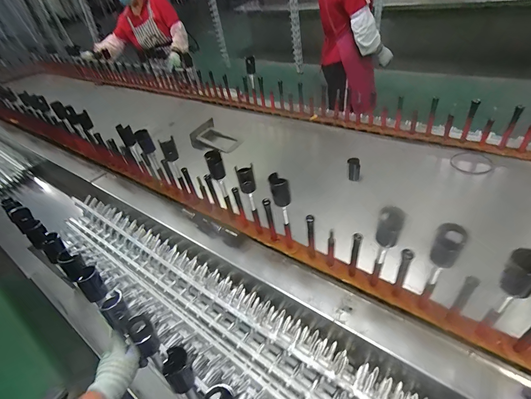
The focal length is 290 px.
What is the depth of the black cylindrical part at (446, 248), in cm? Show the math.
Edge pixels: (456, 223), (441, 268)
Physical size ≈ 7.6 cm
Apparent size = √((456 − 441)² + (268 − 223)²) = 47 px
Depth = focal length × physical size ÷ apparent size = 290 × 7.6 ÷ 47 = 46.9 cm
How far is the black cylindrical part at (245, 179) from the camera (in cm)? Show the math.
Edge pixels: (243, 167), (248, 194)
Physical size ≈ 6.4 cm
Apparent size = √((248 − 243)² + (194 − 167)²) = 27 px
Depth = focal length × physical size ÷ apparent size = 290 × 6.4 ÷ 27 = 68.7 cm
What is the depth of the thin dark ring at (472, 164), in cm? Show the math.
Edge pixels: (449, 159), (494, 167)
Physical size ≈ 15.3 cm
Apparent size = √((494 − 449)² + (167 − 159)²) = 46 px
Depth = focal length × physical size ÷ apparent size = 290 × 15.3 ÷ 46 = 96.5 cm
